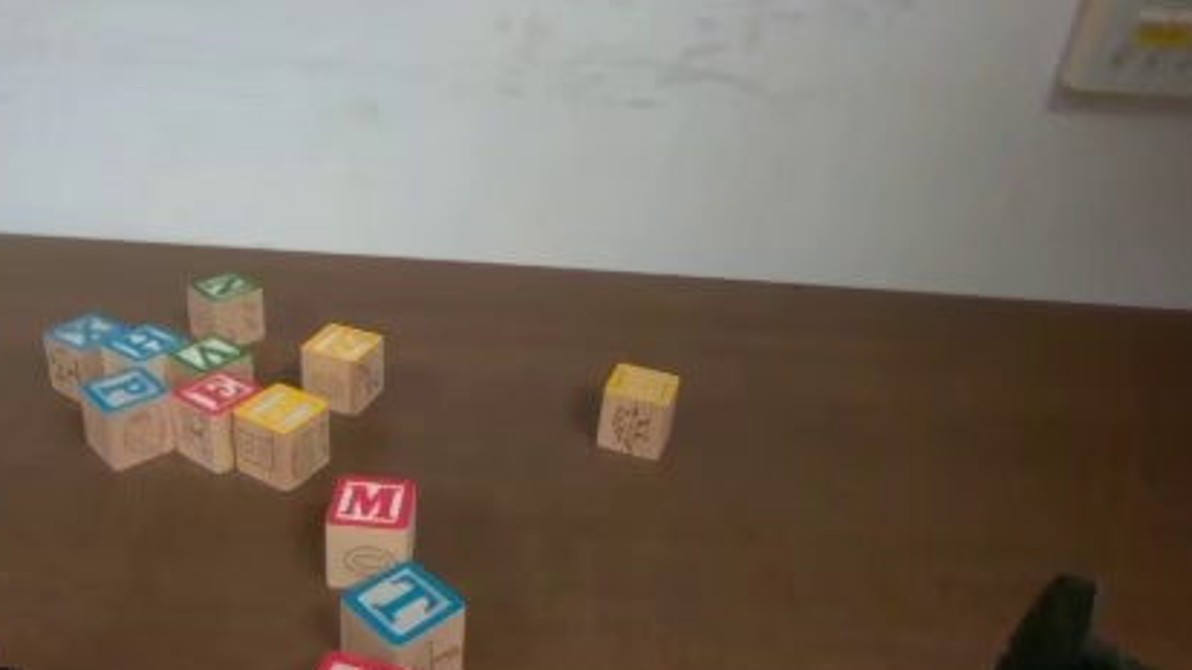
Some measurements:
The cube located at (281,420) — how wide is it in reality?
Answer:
Approximately 3.9 cm
